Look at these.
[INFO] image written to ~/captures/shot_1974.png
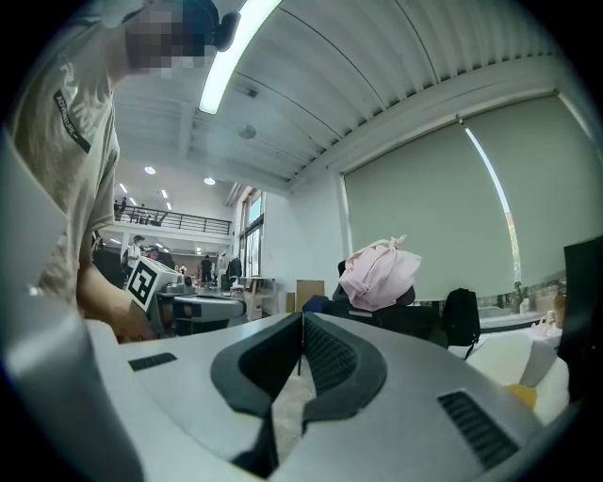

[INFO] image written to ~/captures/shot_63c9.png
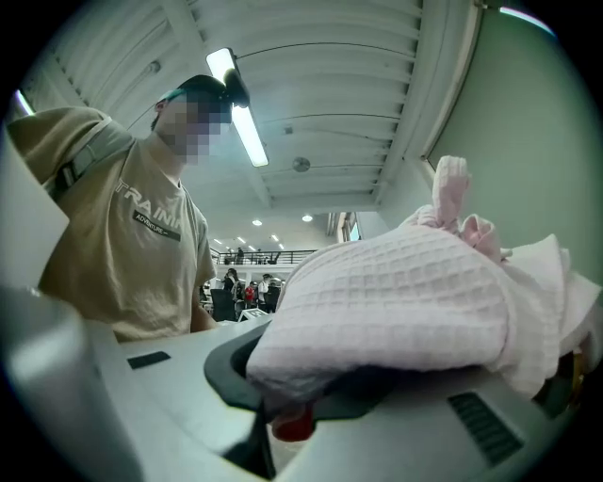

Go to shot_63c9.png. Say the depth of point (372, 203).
Roughly 236 centimeters from the viewpoint.
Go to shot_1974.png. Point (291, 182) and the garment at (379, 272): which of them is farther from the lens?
I'd go with point (291, 182).
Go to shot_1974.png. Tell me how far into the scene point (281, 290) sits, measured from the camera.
Point (281, 290) sits about 278 centimeters away.
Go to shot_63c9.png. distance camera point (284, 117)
It's about 124 centimeters away.
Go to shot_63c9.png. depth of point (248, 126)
I'd say 102 centimeters.
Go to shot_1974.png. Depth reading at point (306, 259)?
Point (306, 259) sits about 226 centimeters away.
